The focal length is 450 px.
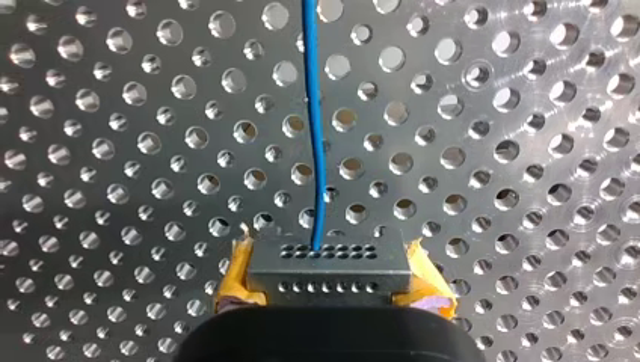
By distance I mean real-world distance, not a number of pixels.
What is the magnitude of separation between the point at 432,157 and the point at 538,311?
87mm

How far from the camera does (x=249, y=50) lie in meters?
0.171

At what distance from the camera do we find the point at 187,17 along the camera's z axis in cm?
16.7

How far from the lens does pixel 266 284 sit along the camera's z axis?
114mm

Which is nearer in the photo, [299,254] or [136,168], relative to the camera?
[299,254]

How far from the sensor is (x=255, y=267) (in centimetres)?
11.5

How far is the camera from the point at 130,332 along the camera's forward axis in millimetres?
222

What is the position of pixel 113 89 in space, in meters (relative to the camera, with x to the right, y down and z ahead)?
(-0.081, -0.041, 0.179)

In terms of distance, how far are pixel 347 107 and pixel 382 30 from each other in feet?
0.099

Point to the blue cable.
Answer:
(316,127)

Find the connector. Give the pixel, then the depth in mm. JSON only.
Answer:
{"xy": [328, 261], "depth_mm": 115}

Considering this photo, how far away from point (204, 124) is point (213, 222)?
0.044 metres

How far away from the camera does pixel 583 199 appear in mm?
181

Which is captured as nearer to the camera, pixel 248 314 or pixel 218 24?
pixel 248 314

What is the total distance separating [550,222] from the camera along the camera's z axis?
18.6cm

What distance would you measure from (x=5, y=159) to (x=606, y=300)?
264mm

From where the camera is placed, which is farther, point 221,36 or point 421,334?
point 221,36

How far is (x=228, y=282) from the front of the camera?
0.389 feet

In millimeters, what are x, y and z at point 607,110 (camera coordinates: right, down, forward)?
(105, -31, 168)
